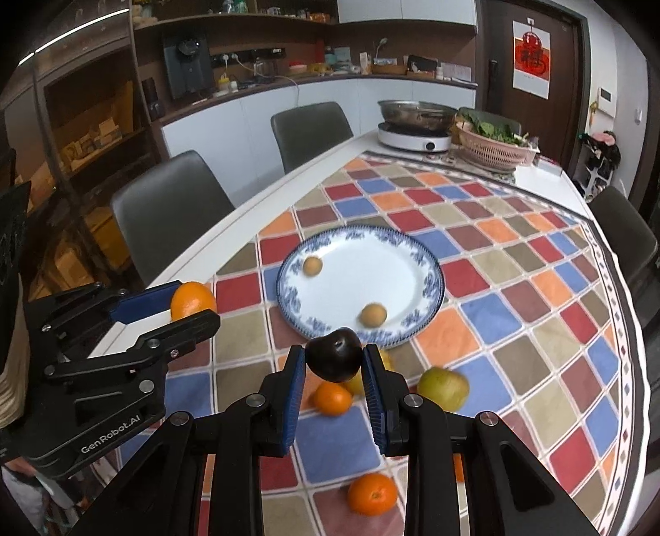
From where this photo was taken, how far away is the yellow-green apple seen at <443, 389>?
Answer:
The estimated depth of the yellow-green apple seen at <443, 389> from the camera is 18.2 cm.
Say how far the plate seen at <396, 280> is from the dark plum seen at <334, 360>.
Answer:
The plate seen at <396, 280> and the dark plum seen at <334, 360> are 23.8 cm apart.
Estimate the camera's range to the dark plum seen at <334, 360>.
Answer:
The z-distance from the camera to the dark plum seen at <334, 360> is 11.1 cm.
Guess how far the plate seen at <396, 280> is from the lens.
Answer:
The depth at the plate seen at <396, 280> is 33.1 cm.
